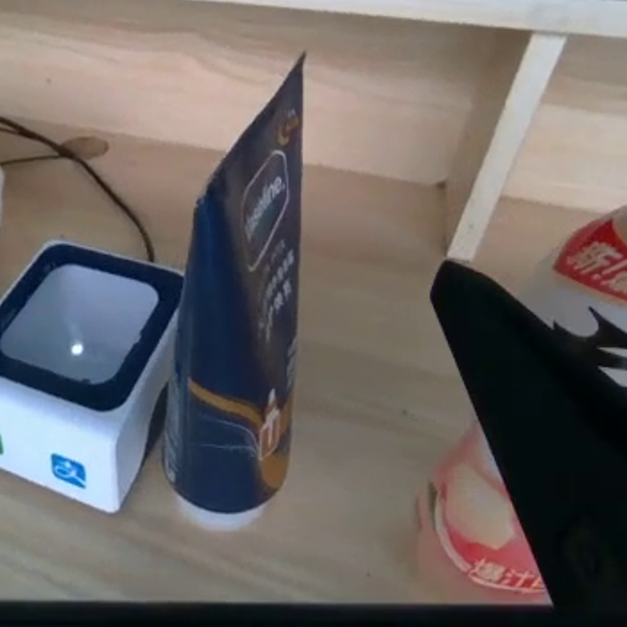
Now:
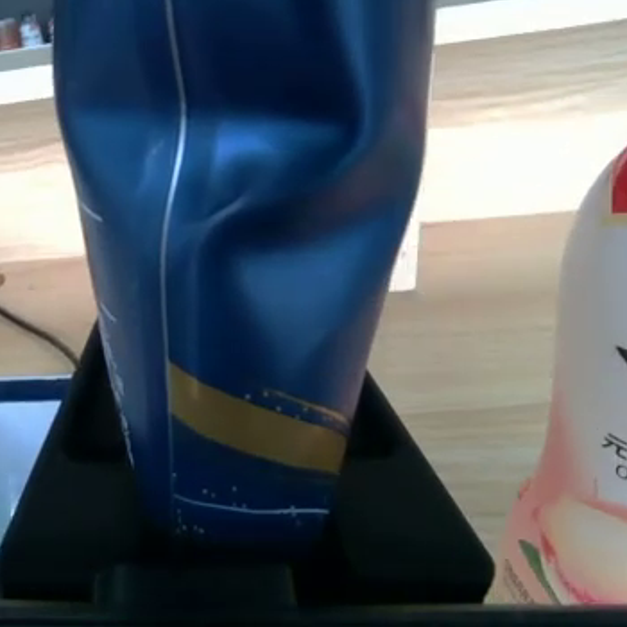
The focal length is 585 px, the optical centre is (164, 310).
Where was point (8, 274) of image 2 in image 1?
[112, 144]
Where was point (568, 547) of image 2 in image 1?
[455, 497]
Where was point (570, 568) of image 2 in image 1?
[451, 512]
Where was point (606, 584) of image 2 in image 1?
[470, 529]
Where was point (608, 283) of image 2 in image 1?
hidden
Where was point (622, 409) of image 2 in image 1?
hidden
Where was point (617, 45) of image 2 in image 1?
out of view
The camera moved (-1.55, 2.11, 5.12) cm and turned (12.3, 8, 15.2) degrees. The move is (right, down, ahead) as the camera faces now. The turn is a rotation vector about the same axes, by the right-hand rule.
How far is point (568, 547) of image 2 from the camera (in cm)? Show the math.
Same point in image 1: (455, 497)
Lens distortion: small
Corrected for the turn = (455, 497) rotated by (-12.3, -8, -15.2) degrees = (433, 551)
Parallax in x = 433 − 568 = -135 px
Pixels from centre = 433 − 164 = 269 px
Depth = (focal length × move right − pixels from centre × move ahead) ÷ parallax = (585 × (-1.55) − 269 × 5.12) ÷ (-135) = (-906.75 − 1377.28) ÷ (-135) = -2284.03 ÷ (-135) = 16.9 cm
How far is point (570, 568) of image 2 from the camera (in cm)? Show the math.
Same point in image 1: (451, 512)
Lens distortion: small
Corrected for the turn = (451, 512) rotated by (-12.3, -8, -15.2) degrees = (435, 568)
Parallax in x = 435 − 570 = -135 px
Pixels from centre = 435 − 164 = 271 px
Depth = (focal length × move right − pixels from centre × move ahead) ÷ parallax = (585 × (-1.55) − 271 × 5.12) ÷ (-135) = (-906.75 − 1387.52) ÷ (-135) = -2294.27 ÷ (-135) = 17.0 cm
